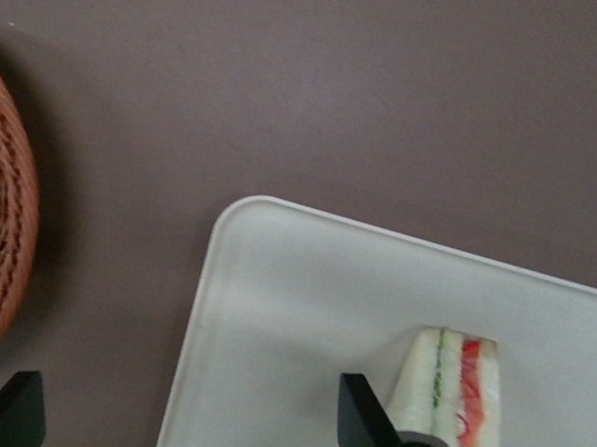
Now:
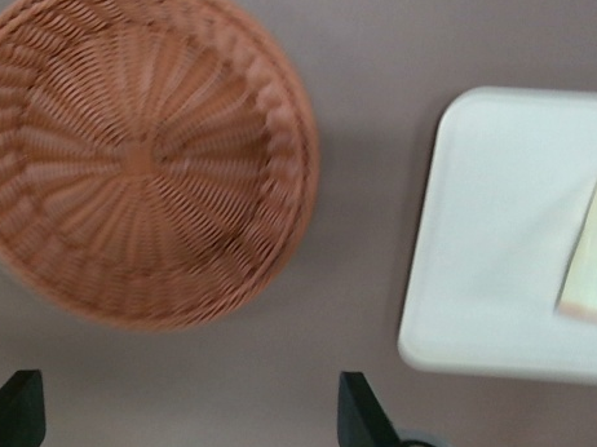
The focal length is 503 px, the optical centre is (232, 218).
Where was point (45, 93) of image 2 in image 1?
out of view
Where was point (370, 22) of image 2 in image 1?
[152, 92]
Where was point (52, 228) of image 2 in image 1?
out of view
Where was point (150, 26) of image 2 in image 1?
out of view
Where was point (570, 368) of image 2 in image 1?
out of view
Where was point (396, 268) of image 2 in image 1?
[155, 395]
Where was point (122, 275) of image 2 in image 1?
out of view
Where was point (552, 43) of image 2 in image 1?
[358, 158]
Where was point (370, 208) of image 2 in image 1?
[131, 311]
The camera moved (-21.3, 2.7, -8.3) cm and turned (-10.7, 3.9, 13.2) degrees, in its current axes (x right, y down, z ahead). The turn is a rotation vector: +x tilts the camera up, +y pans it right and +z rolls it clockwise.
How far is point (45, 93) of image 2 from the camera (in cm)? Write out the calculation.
In image 1: out of view, so can't triangulate
Estimated depth: about 42.4 cm
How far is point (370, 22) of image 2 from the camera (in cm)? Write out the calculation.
In image 1: (152, 92)
Lens distortion: small
Corrected for the turn = (152, 92) rotated by (10.7, -3.9, -13.2) degrees = (70, 12)
Disparity in x = 70 - 370 = -300 px
Pixels from centre = 70 - 232 = -162 px
Depth = (focal length * move right - pixels from centre * move ahead) / disparity = (503 * (-21.3) - (-162) * (-8.3)) / (-300) = (-10713.9 - 1344.6) / (-300) = -12058.5 / (-300) = 40.2 cm
